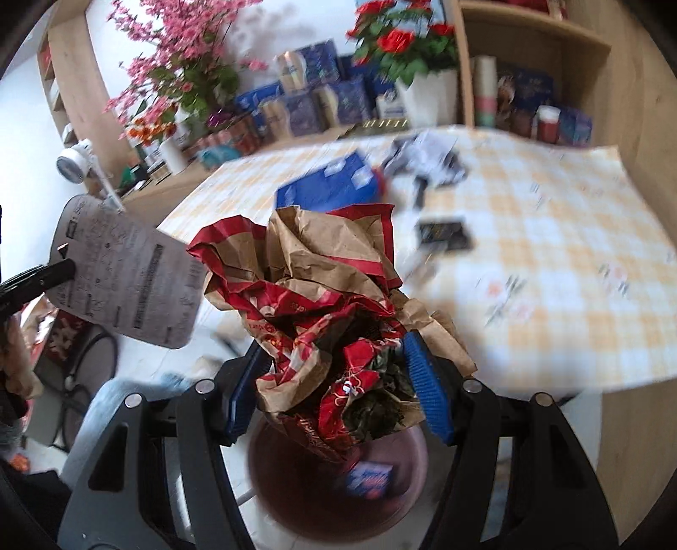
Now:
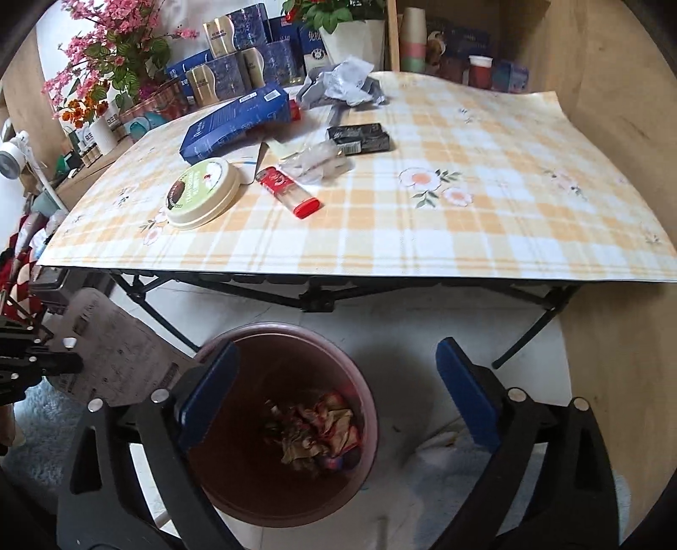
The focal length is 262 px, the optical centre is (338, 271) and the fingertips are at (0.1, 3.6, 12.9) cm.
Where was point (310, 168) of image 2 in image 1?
[405, 278]
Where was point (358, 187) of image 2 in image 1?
[443, 298]
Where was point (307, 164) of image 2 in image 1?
[403, 273]
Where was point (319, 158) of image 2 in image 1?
[412, 267]
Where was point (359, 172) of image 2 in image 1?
[444, 279]
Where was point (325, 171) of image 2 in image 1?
[416, 278]
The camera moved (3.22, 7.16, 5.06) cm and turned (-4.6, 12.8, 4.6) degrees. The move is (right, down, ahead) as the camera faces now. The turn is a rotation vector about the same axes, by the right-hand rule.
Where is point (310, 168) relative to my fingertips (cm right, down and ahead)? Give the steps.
In image 1: (405, 278)
Lens distortion: too large to triangulate
Depth ≈ 21.9 cm
Right of the camera ≈ -2.5 cm
Down from the camera ≈ -9.1 cm
From the fingertips = (right, down, depth) - fingertips = (-2.5, -9.1, 21.9) - (0.1, 3.6, 12.9) = (-2.6, -12.7, 9.0) cm
Between the fingers? no
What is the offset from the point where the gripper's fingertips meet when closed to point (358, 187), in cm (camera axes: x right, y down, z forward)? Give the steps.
In image 1: (443, 298)
Lens distortion: small
With the camera's turn undone = (443, 298) rotated by (4.6, -12.8, -4.6) degrees = (380, 270)
Disparity in y = 270 - 187 = 83 px
Pixels from centre = 270 - 271 = -1 px
Depth = (focal length * move down - pixels from centre * move ahead) / disparity = (262 * 7.16 - (-1) * 5.06) / 83 = (1875.92 - (-5.06)) / 83 = 1880.98 / 83 = 22.7 cm
Right of the camera ≈ 1.8 cm
Down from the camera ≈ -7.6 cm
From the fingertips = (right, down, depth) - fingertips = (1.8, -7.6, 22.7) - (0.1, 3.6, 12.9) = (1.7, -11.2, 9.8) cm
Between the fingers? no
